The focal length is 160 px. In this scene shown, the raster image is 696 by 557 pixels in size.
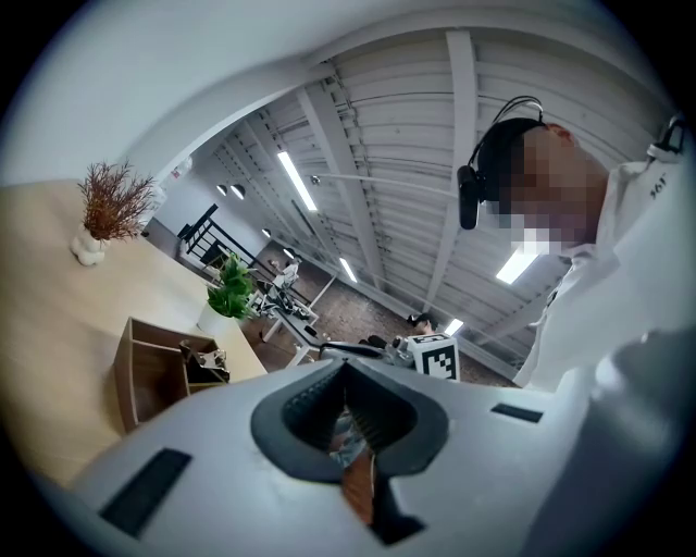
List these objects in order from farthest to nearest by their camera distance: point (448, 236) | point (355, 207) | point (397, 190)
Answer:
point (355, 207) > point (397, 190) > point (448, 236)

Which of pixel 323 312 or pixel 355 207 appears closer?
pixel 355 207

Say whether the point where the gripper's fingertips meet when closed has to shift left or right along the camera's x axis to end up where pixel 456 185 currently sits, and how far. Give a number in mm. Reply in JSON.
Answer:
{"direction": "right", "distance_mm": 1012}

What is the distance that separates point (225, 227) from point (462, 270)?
5.926 metres

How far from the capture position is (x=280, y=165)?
295.8 cm

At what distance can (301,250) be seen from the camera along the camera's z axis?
524.6cm

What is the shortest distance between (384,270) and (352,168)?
298.0 centimetres

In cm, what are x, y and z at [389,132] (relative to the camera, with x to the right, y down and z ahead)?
(48.1, -164.3, 145.5)

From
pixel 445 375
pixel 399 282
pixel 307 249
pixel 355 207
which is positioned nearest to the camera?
pixel 445 375

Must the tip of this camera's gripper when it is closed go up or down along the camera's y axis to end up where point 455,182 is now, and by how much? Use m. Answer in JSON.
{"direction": "up", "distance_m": 0.941}

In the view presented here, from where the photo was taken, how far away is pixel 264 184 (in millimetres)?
4243

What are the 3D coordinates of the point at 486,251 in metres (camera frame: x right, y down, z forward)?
(1.966, -0.369, 1.891)

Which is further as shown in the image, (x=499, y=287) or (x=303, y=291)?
(x=303, y=291)

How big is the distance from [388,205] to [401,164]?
2.566 ft

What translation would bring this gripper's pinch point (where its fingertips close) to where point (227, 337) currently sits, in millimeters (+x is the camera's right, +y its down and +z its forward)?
(-480, 184, 436)

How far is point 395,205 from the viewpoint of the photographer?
2401 millimetres

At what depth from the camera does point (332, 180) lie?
9.073ft

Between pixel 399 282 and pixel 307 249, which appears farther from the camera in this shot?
pixel 307 249

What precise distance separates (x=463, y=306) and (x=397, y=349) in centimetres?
411.9

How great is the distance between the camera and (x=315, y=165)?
8.791 ft

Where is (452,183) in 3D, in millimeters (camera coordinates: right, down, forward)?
(987, -886, 1252)

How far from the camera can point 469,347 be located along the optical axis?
3.614 m

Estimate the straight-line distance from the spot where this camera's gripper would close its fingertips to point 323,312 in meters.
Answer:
4.852

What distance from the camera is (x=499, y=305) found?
244.7cm

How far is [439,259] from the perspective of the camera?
2.332 meters

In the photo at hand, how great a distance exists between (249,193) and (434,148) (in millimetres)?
5371

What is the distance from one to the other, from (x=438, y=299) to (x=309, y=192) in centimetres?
383.9
